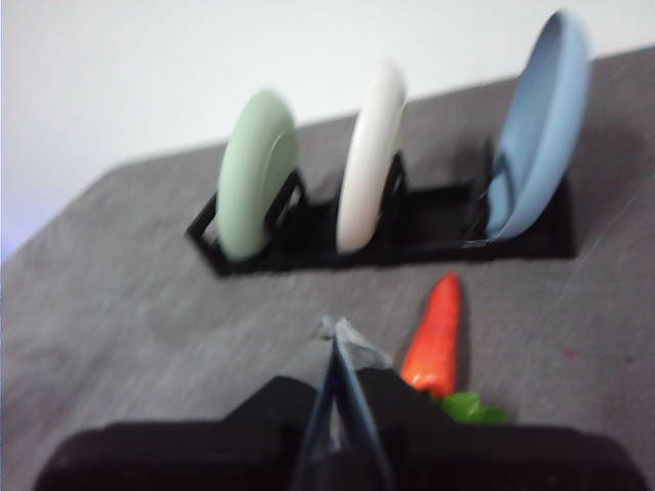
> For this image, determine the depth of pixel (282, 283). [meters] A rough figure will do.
0.53
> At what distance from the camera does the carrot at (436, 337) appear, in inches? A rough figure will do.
14
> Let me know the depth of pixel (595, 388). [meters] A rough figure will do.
0.32
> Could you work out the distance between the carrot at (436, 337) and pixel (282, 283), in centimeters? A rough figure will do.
22
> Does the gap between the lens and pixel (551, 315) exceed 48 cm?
No
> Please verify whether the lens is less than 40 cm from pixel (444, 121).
No
